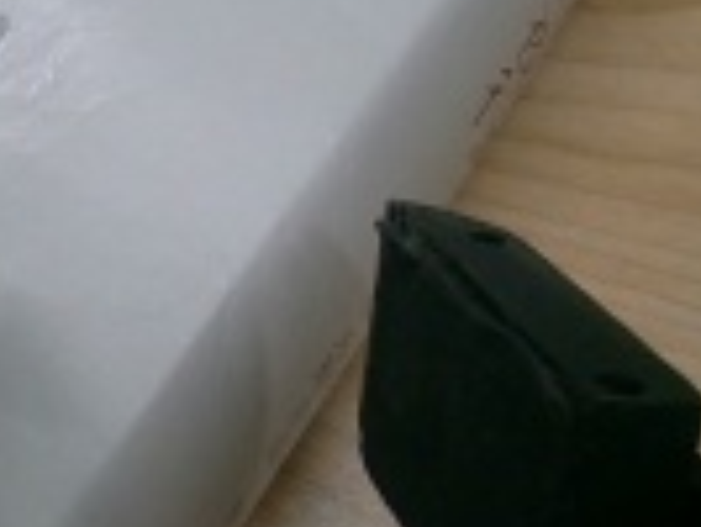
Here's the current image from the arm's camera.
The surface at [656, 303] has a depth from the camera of 168 mm.
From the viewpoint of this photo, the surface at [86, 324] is 100 mm away.
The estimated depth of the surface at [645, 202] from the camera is 178 mm.
